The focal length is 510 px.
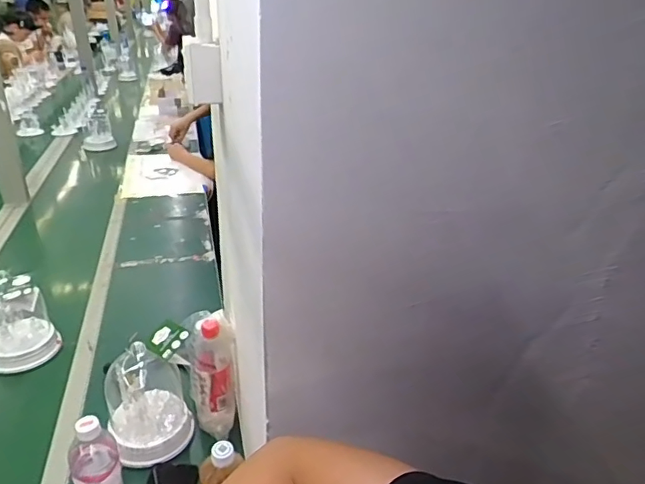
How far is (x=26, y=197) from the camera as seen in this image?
183.8 cm

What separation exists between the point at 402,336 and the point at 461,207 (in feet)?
0.672

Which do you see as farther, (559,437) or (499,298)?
(559,437)

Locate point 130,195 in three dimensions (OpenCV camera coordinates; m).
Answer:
(-0.734, -0.179, 1.935)

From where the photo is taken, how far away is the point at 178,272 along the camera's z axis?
1.533 metres

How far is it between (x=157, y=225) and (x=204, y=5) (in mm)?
1168

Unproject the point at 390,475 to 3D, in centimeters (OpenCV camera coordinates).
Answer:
(4.8, 16.5, 36.0)

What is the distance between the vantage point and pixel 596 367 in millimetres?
644

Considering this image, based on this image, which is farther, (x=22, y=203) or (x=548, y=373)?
(x=22, y=203)

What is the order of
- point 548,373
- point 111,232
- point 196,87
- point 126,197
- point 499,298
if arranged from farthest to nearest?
point 126,197 > point 111,232 > point 196,87 > point 548,373 > point 499,298

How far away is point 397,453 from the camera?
66.7 cm

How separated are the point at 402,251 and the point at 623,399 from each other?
14.66 inches

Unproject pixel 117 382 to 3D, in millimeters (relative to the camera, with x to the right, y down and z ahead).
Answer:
(-361, 247, 894)

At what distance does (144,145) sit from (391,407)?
2.194 m

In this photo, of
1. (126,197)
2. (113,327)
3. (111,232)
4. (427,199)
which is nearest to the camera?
(427,199)

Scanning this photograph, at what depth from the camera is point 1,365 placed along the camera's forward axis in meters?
1.095

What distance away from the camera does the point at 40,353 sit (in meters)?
1.120

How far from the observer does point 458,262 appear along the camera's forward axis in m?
0.555

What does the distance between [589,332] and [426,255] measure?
0.246 m

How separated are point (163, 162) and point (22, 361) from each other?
4.438 ft

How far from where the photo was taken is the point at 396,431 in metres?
0.663

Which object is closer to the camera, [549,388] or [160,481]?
[549,388]

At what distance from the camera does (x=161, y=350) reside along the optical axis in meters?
0.875
